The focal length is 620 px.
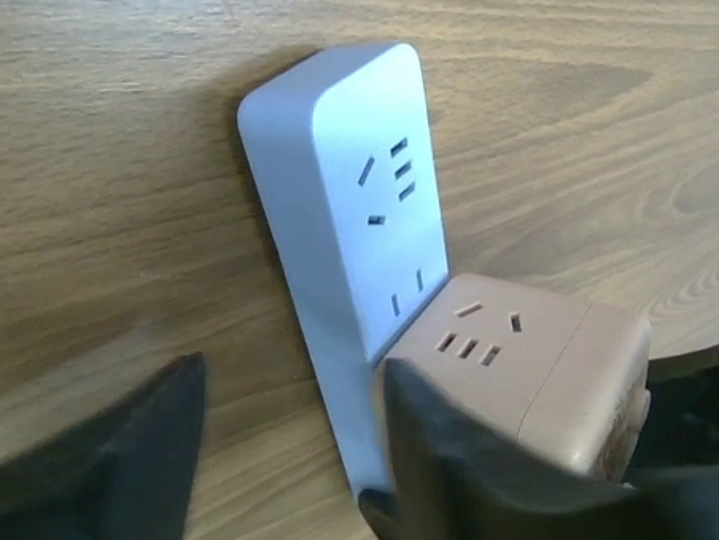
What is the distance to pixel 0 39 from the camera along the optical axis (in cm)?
12.0

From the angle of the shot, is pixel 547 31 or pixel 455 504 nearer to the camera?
pixel 455 504

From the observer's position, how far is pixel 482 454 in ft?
0.29

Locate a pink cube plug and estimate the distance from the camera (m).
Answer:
(536, 371), 0.154 m

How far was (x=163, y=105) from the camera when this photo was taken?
146 mm

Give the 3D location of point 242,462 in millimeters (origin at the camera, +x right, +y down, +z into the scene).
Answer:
(-39, 64, 201)

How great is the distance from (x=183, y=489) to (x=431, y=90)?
142 millimetres

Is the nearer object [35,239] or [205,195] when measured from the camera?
[35,239]

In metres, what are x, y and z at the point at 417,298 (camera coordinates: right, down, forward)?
(0.016, 0.008, 0.181)

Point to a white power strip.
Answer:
(353, 214)

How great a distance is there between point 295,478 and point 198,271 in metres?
0.10

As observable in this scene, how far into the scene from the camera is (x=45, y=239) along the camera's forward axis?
137 millimetres

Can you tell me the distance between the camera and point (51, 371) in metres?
0.15

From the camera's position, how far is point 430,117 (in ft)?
0.68

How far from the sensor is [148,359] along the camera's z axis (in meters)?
0.17

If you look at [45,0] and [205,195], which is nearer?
[45,0]

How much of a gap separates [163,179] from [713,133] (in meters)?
0.32

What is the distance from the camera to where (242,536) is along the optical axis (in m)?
0.21

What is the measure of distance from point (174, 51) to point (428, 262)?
3.43 inches
